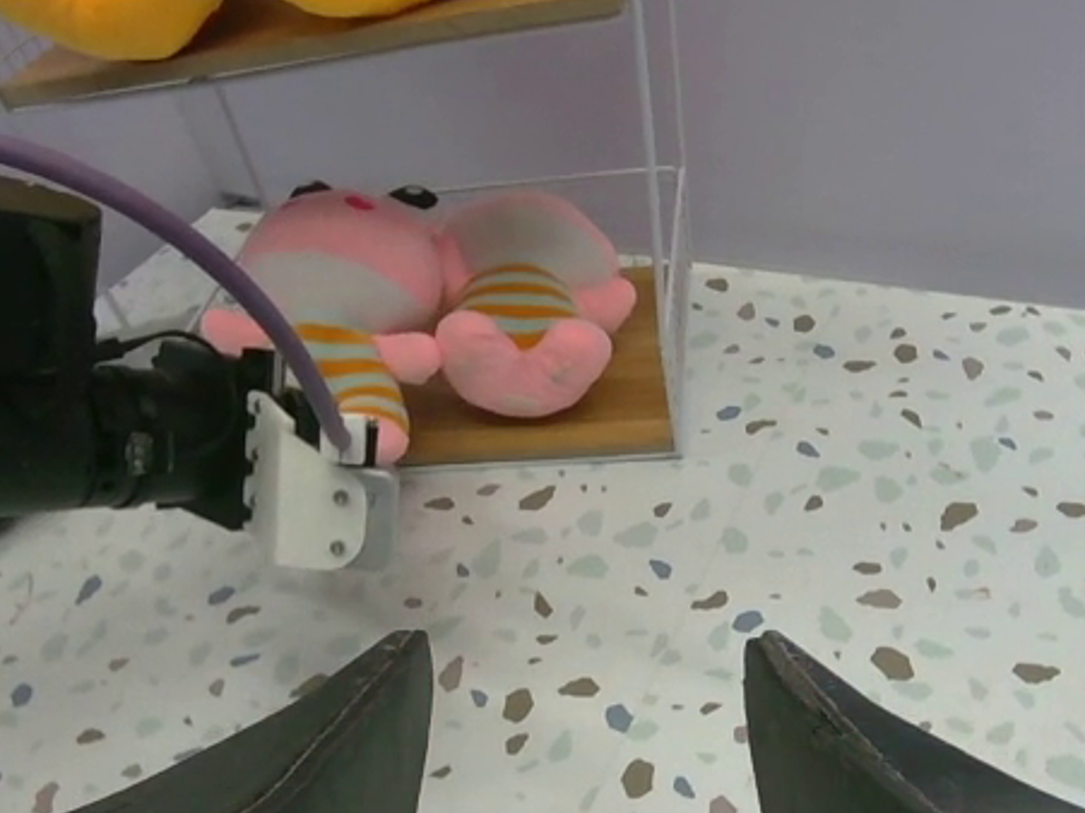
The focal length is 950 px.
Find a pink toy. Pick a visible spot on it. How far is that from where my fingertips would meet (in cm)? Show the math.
Where the fingertips would meet: at (582, 650), depth ≈ 14.9 cm
Pink toy: at (537, 292), depth ≈ 55.2 cm
Ahead = object depth − fingertip depth = 55.2 − 14.9 = 40.3 cm
Right of the fingertips ≈ -3.0 cm
Down from the fingertips ≈ -16.1 cm
Straight-line distance = √(ahead² + right² + down²) = √(40.3² + (-3.0)² + (-16.1)²) = 43.5 cm
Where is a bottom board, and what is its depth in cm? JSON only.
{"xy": [624, 419], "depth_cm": 56.2}
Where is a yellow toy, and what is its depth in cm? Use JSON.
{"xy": [116, 3], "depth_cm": 37.5}
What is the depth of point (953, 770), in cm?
8.9
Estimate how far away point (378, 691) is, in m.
0.12
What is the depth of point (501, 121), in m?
0.70
